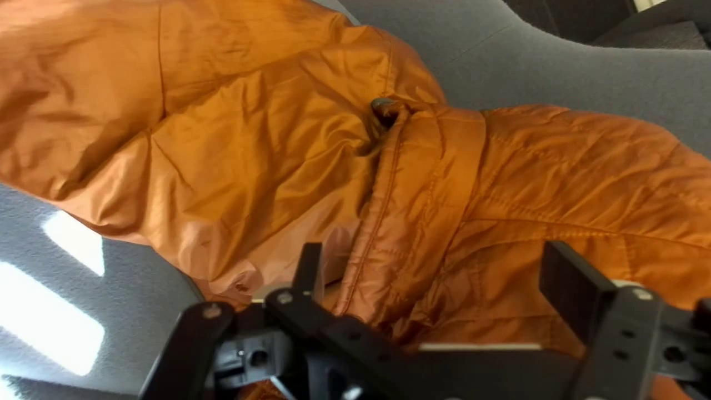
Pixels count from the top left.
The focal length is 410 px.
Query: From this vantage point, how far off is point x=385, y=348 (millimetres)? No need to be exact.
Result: 88 mm, roughly.
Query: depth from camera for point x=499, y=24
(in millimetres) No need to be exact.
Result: I'd say 440 mm.
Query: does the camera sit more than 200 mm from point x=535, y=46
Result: yes
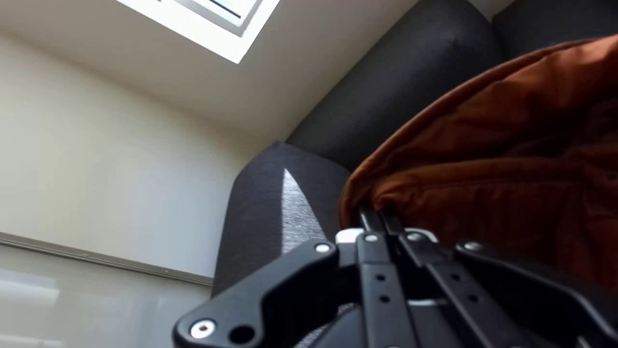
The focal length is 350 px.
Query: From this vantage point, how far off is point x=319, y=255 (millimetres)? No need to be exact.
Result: 118 mm, roughly.
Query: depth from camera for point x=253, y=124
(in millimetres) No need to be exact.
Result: I'd say 1274 mm.
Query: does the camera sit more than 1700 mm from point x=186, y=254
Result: no
